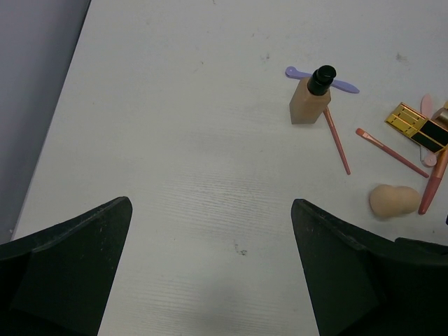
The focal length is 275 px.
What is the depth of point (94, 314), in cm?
10.8
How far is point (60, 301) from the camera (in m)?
0.086
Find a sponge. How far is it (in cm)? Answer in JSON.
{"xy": [390, 201], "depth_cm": 30.4}
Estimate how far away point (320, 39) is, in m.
0.397
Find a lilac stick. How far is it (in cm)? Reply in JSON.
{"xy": [346, 87], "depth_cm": 37.6}
